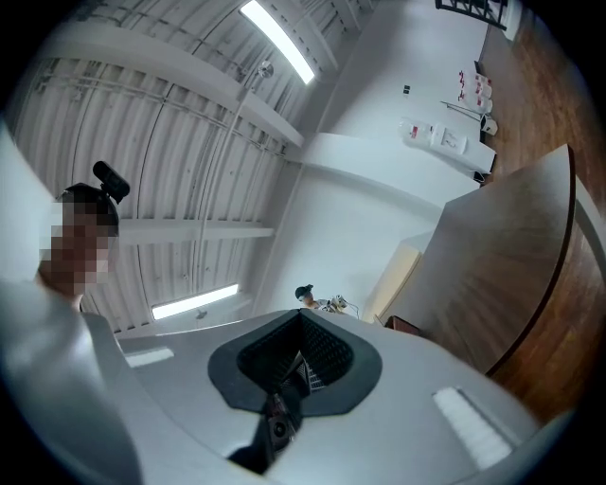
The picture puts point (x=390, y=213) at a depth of 1.7 meters.
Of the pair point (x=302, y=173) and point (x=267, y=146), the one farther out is point (x=302, y=173).
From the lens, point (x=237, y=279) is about 2.7 meters away.
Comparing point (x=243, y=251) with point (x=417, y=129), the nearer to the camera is point (x=417, y=129).
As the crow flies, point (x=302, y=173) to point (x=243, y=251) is 1.7 meters.
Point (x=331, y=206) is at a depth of 2.1 meters.
